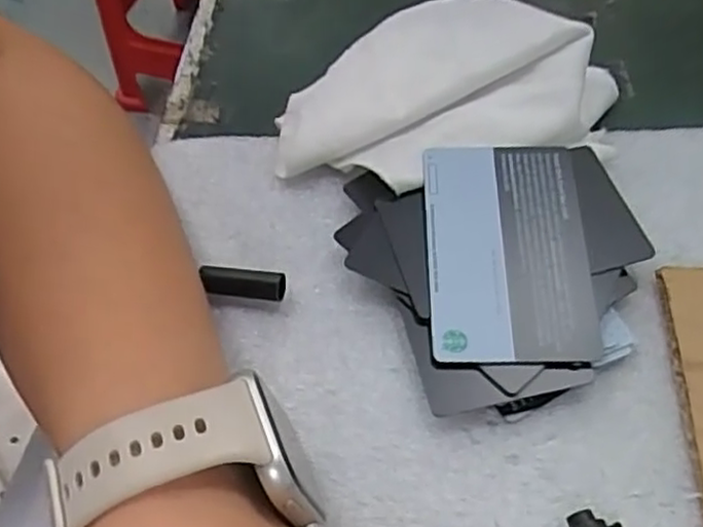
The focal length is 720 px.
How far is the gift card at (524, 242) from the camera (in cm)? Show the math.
Opposite edges: (513, 147), (513, 363)
Actual size ~ 7.3 cm
Apparent size = 363 - 147 = 216 px
Depth = focal length * actual size / apparent size = 720 * 7.3 / 216 = 24.3 cm
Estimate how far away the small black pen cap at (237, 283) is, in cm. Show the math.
Opposite edges: (200, 279), (285, 288)
Actual size ~ 3.0 cm
Apparent size = sqrt((285 - 200)**2 + (288 - 279)**2) = 85 px
Depth = focal length * actual size / apparent size = 720 * 3.0 / 85 = 25.4 cm
